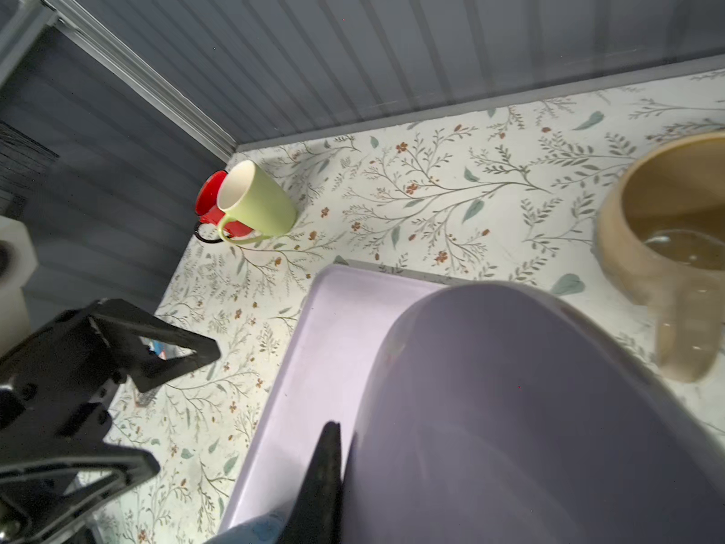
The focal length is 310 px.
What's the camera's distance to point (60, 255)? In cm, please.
Point (60, 255) sits 58.1 centimeters from the camera.
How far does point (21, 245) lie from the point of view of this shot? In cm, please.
Point (21, 245) sits 14.1 centimeters from the camera.
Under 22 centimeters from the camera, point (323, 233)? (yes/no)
no
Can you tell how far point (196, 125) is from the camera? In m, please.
The distance from the camera to point (196, 125) is 0.726 meters.
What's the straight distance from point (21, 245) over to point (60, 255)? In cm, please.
The segment joining point (21, 245) and point (60, 255) has a length of 61.5 centimeters.
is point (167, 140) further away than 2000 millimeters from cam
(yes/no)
no
